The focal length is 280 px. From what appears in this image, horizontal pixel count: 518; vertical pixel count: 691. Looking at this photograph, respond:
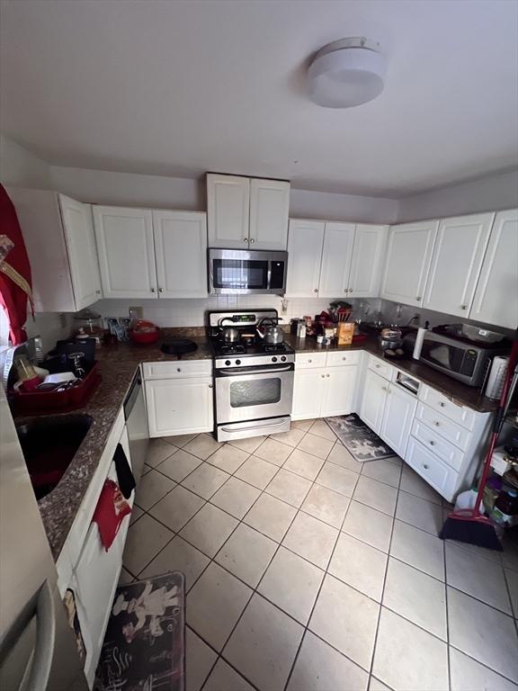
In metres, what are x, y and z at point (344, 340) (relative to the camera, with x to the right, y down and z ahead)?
(0.88, -0.05, 2.84)

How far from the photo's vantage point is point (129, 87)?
1178 millimetres

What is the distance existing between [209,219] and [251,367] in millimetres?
1336

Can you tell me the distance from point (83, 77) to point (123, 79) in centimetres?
16

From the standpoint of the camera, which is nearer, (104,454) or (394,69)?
(394,69)

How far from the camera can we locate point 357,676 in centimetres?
121

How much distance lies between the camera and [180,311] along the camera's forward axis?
286 centimetres

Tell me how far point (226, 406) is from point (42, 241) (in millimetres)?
1766

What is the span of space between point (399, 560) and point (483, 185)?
9.28 feet

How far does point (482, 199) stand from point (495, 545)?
2519 mm

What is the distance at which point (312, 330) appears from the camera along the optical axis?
3.04 metres

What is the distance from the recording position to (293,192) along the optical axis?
2.88 metres

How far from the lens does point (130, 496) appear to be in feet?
5.85

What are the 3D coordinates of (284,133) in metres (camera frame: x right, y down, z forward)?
(0.14, -1.20, 1.57)

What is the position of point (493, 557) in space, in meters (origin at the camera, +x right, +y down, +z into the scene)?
(1.44, 1.30, 1.71)

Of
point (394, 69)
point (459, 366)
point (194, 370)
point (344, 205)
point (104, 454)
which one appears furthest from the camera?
point (344, 205)

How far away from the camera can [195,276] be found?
8.31 feet

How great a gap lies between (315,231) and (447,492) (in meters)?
2.42

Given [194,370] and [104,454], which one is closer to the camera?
[104,454]

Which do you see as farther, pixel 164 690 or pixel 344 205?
pixel 344 205

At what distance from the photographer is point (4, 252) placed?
57.6 inches

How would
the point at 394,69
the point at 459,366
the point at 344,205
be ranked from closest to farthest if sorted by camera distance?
the point at 394,69
the point at 459,366
the point at 344,205

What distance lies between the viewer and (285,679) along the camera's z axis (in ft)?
3.92
